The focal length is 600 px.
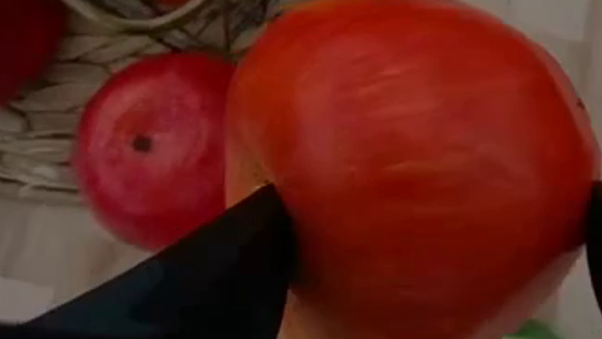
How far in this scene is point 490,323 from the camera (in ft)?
0.334

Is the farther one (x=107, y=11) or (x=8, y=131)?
(x=8, y=131)

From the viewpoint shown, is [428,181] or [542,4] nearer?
[428,181]

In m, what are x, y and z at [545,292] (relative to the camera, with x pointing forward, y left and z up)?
(0.105, -0.044, -0.022)

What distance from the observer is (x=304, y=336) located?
113mm

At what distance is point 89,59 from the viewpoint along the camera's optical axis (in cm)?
29.7

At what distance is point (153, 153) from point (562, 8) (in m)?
0.233

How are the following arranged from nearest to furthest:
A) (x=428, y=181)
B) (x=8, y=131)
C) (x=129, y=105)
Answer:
(x=428, y=181)
(x=129, y=105)
(x=8, y=131)

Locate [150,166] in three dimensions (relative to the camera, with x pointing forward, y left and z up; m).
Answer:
(0.220, 0.052, 0.002)

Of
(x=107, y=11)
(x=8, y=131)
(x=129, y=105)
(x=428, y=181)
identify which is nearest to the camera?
(x=428, y=181)

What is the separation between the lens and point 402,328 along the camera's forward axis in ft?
0.332

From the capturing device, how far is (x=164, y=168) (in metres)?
0.219

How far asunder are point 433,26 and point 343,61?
0.017 m

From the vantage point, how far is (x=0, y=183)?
293mm

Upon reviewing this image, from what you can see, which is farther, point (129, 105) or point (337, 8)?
point (129, 105)

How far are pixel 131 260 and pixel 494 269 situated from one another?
0.227m

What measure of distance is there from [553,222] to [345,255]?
0.115 ft

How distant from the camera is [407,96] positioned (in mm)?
93

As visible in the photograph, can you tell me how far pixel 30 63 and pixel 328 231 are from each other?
203mm

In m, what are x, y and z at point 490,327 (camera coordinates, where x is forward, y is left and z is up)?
(0.103, -0.033, -0.027)

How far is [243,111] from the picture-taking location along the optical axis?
11.4 centimetres

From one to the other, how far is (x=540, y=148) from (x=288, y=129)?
42mm

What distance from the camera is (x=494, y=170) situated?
9.2cm
